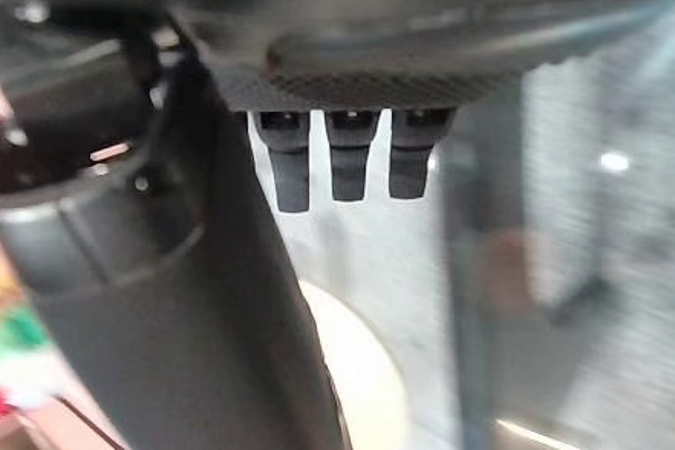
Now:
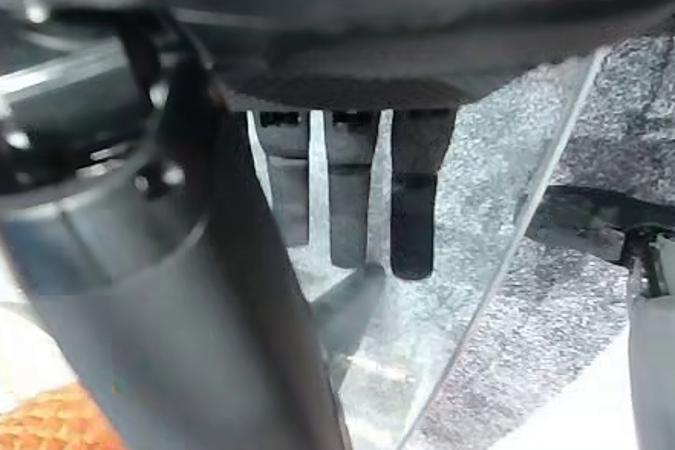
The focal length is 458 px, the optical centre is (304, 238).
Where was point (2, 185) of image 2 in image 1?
on the gripper
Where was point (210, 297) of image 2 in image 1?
on the gripper
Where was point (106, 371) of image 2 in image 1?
on the gripper
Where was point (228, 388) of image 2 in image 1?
moved
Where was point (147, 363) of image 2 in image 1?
on the gripper
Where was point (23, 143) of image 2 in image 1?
on the gripper
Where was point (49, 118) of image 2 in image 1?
on the gripper
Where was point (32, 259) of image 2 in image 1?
on the gripper
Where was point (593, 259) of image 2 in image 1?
out of view
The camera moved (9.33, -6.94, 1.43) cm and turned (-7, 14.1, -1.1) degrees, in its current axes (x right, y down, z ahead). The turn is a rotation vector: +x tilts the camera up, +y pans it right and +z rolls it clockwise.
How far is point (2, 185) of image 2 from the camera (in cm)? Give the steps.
Same point in image 1: it moves with the camera, so can't triangulate
Depth by eye ≈ 4.9 cm
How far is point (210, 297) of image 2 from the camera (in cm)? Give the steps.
Same point in image 1: it moves with the camera, so can't triangulate
Depth by eye ≈ 5.7 cm
